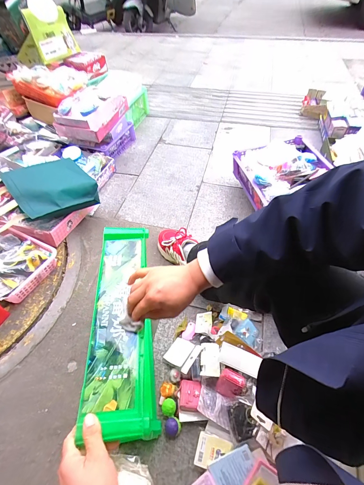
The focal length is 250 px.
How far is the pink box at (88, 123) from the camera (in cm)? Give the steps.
Opposite edges: (53, 114), (125, 113)
Real span ~ 35.0 cm
Span in pixels = sqrt((125 - 53)**2 + (114 - 113)**2) = 72 px
Distance = focal length * real span / span in pixels = 250 * 35.0 / 72 = 121.5 cm
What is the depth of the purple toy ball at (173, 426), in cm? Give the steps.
Opposite edges: (172, 417), (172, 439)
Real span ~ 5.0 cm
Span in pixels = 439 - 417 = 22 px
Distance = focal length * real span / span in pixels = 250 * 5.0 / 22 = 56.8 cm
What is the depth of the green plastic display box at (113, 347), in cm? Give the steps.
Opposite edges: (118, 228), (118, 442)
Real span ~ 39.4 cm
Span in pixels = 442 - 228 = 214 px
Distance = focal length * real span / span in pixels = 250 * 39.4 / 214 = 46.0 cm
